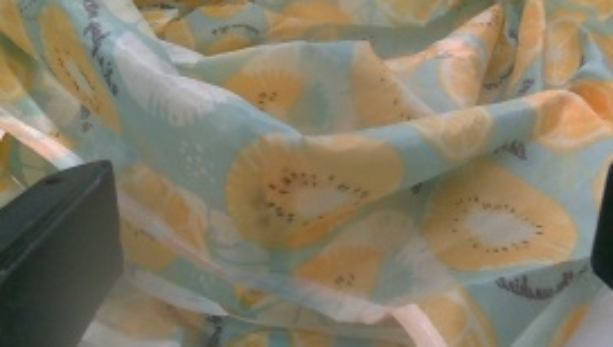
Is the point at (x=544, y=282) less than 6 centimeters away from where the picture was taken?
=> No
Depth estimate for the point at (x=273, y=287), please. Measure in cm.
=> Depth: 14.5 centimeters.
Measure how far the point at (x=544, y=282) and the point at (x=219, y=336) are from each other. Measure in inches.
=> 4.1 inches
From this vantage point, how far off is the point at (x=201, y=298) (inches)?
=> 6.4 inches or so.
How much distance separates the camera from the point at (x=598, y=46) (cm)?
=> The point at (x=598, y=46) sits about 21.5 centimeters away.
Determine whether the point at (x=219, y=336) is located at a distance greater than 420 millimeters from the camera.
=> No
